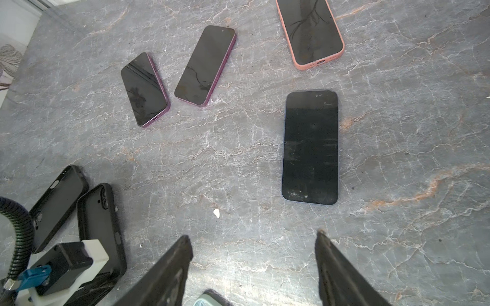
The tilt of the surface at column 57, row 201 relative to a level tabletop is 1 degree.
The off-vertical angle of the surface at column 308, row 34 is 89 degrees.
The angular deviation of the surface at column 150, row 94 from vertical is 88 degrees.
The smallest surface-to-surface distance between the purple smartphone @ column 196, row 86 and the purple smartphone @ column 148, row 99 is 1.4 cm.
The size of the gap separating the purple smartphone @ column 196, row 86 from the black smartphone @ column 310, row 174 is 12.6 cm.
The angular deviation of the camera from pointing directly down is 21 degrees.
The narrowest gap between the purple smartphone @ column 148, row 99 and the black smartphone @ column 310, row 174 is 20.9 cm.
